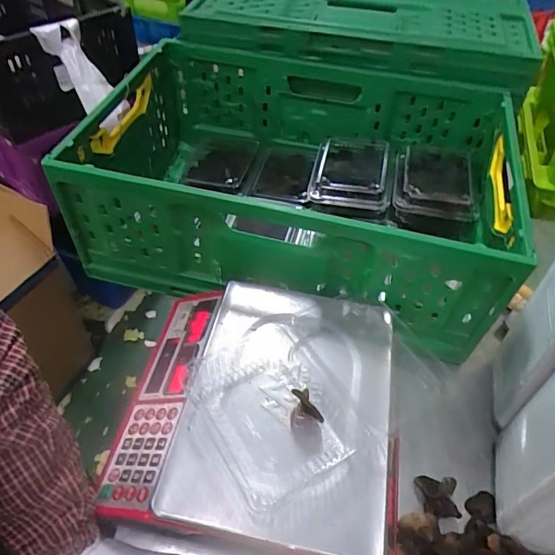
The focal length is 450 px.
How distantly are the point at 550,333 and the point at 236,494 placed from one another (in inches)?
14.89

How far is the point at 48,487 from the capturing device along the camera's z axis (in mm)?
397

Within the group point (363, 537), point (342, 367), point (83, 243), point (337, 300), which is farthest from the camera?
point (83, 243)

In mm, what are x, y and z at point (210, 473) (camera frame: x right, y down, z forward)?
(-67, 196, 435)

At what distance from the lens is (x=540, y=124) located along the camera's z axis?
1034 mm

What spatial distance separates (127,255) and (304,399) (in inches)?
14.20

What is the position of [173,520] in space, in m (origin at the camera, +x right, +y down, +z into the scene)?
(-0.100, 0.233, 0.415)

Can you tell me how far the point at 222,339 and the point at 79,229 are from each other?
0.946ft

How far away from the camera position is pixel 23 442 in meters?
0.368

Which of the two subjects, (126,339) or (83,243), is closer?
(83,243)

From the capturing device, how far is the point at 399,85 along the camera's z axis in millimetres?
748

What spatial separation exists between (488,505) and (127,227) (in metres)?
0.581

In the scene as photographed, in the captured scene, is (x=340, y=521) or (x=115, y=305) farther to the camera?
(x=115, y=305)

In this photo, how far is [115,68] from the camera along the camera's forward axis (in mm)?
1355

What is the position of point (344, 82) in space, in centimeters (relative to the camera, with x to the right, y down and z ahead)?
(11.4, -33.0, 77.3)

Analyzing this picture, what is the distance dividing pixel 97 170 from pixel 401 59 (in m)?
0.515

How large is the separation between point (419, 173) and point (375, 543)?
0.649 metres

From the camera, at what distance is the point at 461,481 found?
1.871ft

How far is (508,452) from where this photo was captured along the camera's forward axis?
1.696 ft

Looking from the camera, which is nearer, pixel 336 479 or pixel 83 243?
pixel 336 479

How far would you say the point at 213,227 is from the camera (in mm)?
587

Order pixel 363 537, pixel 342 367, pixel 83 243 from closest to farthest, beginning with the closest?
pixel 363 537, pixel 342 367, pixel 83 243

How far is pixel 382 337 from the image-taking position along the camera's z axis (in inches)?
22.63
